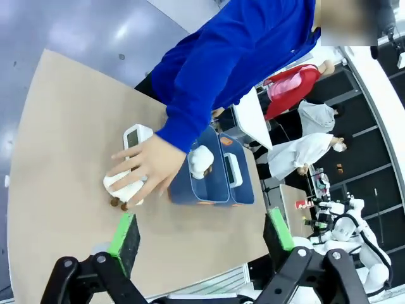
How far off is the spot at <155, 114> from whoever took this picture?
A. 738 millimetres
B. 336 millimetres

A

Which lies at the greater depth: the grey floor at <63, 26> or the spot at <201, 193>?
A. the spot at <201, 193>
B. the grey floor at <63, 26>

B

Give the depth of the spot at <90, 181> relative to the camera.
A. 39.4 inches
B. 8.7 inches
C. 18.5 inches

C

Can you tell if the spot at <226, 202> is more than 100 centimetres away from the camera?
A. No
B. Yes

A

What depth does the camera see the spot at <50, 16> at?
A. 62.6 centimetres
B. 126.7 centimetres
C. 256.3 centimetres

B

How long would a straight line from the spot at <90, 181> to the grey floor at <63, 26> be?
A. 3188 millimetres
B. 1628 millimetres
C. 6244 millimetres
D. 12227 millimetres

B

